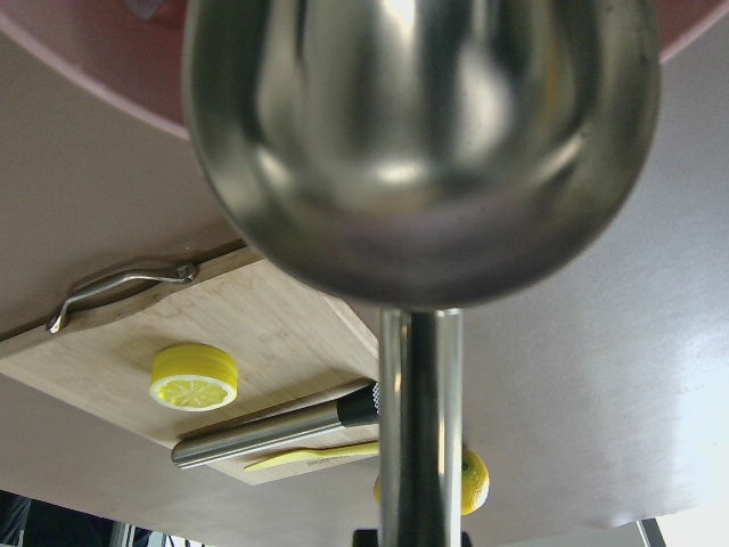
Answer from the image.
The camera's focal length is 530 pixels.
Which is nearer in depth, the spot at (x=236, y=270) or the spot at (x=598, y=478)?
the spot at (x=236, y=270)
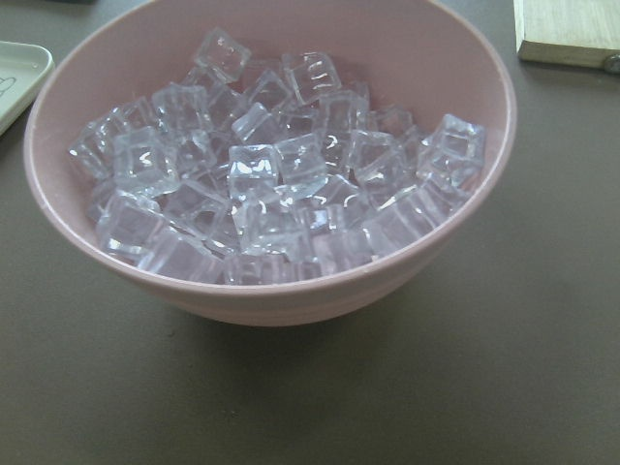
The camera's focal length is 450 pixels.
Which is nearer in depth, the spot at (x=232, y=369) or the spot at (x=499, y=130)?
the spot at (x=499, y=130)
